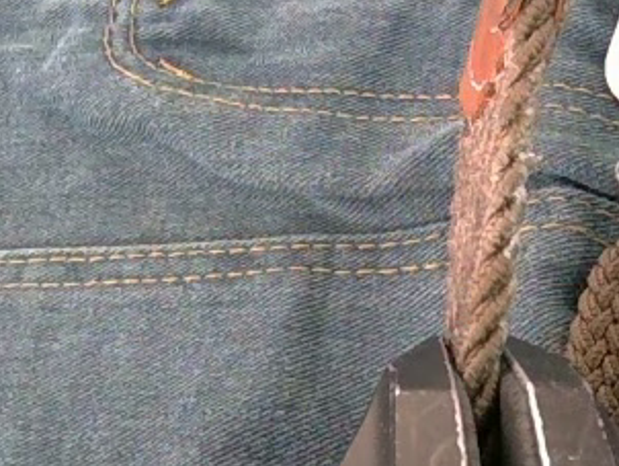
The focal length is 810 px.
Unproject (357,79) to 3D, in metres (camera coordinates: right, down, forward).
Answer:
(0.010, -0.032, 0.175)

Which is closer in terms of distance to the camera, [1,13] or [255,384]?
[255,384]

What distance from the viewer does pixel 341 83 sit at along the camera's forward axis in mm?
176

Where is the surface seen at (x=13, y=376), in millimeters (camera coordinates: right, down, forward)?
(-59, 29, 165)

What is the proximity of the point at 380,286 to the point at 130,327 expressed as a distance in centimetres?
5.1

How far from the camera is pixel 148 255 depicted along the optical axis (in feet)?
0.559

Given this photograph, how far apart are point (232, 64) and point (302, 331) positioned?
0.223ft

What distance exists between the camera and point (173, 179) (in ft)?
0.586

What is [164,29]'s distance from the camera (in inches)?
7.83

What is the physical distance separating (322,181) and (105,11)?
0.081 m

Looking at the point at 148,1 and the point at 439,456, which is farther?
the point at 148,1

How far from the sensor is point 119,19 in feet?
0.673

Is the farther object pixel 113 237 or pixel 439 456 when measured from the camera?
pixel 113 237

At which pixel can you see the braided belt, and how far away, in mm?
(492,245), 77 mm

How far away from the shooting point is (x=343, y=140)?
16.7 cm

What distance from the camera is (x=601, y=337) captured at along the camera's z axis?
118 millimetres

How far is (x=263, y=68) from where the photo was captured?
0.184 m

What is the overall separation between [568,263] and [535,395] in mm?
66
